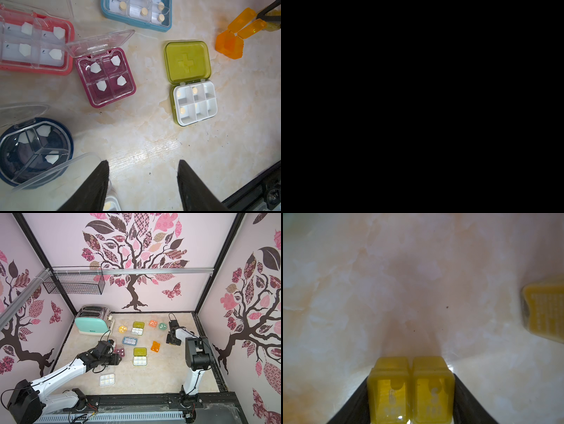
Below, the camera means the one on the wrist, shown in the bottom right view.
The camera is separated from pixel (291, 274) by 89 mm.
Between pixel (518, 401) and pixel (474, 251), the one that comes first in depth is pixel (474, 251).
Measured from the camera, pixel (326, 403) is 107 mm away.
